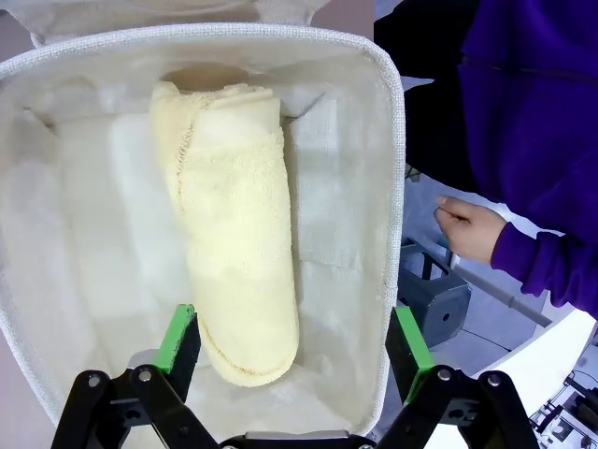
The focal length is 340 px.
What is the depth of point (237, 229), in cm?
19.4
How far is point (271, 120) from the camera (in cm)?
18.4
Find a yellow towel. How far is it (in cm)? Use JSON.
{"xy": [219, 139], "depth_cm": 17.0}
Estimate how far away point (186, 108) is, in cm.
16.6
